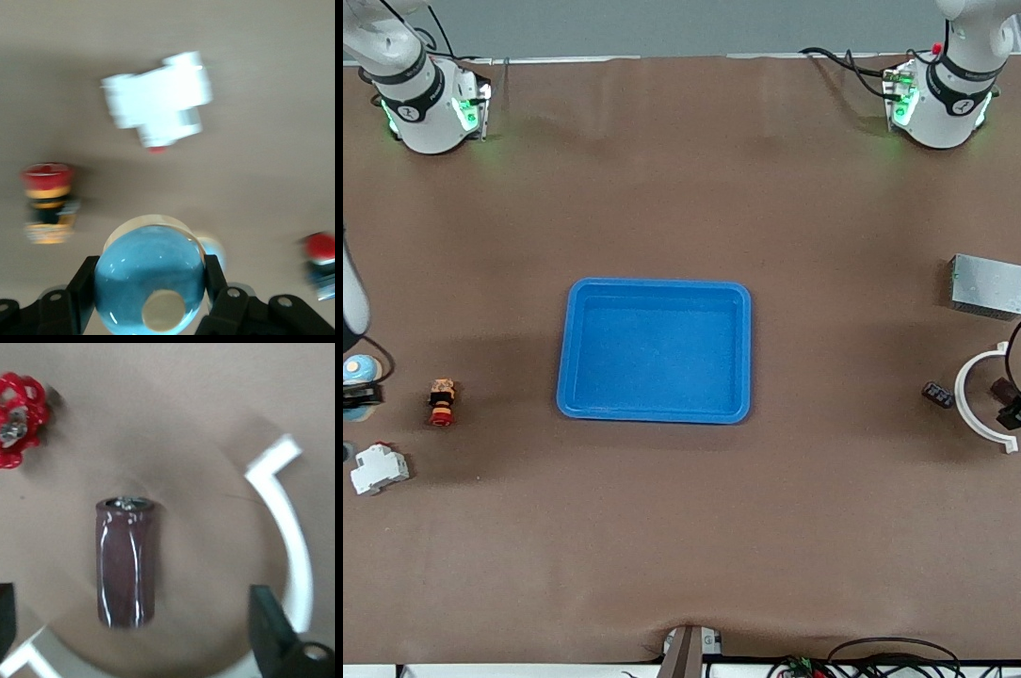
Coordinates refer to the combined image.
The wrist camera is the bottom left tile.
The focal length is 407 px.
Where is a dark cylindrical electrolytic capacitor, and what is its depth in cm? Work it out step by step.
Position in the image: (125, 561)
Edge pixels: (127, 496), (127, 628)
Span in the image = 628 − 496 = 132 px
Real span ≈ 6.5 cm
Distance from the camera = focal length × real span ÷ span in the image = 407 × 6.5 ÷ 132 = 20.0 cm
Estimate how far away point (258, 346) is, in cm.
19.6
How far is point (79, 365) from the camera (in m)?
0.214
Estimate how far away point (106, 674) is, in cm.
23.6
